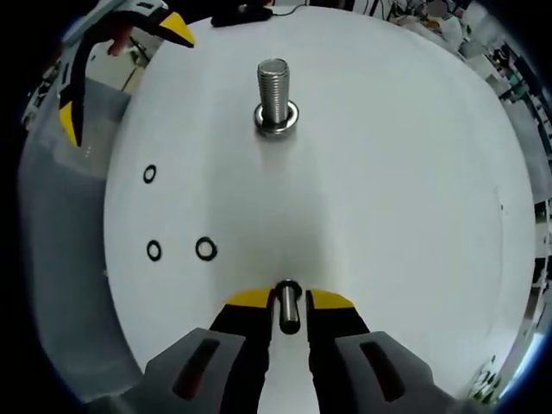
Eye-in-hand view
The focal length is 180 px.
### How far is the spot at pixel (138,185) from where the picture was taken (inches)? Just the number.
5.6

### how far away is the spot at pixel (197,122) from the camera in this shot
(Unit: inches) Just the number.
6.0

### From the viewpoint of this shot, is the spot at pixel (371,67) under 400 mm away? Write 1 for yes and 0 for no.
1

